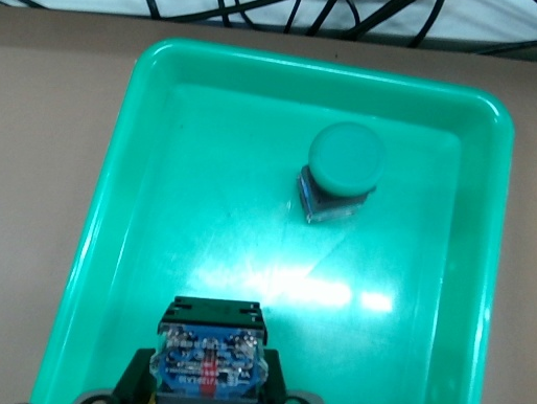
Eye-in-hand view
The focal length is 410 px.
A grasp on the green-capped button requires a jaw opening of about 1.5 inches.
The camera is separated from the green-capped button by 8.1 inches.
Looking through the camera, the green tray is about 10.3 inches away.
